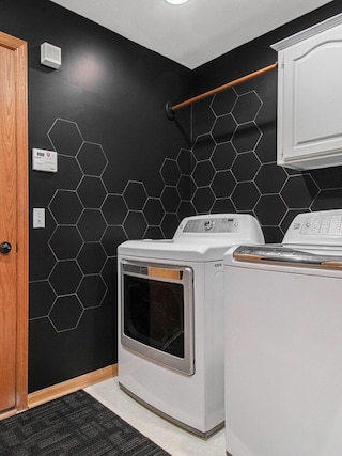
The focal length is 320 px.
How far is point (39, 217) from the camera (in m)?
1.90
